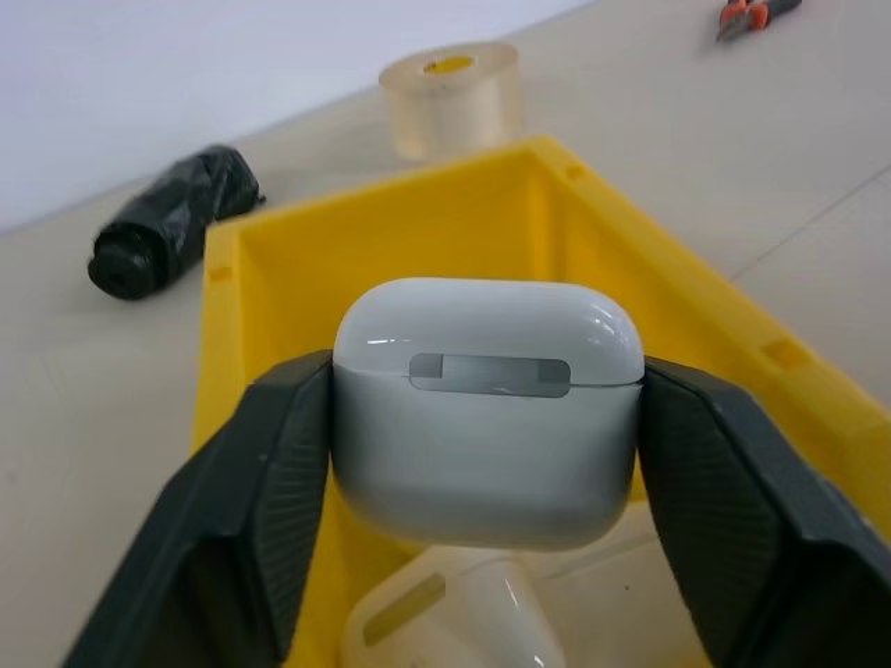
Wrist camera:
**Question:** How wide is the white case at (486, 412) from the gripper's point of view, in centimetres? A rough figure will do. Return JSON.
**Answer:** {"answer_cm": 5}

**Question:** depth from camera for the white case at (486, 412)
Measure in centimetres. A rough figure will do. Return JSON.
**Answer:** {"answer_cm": 9}

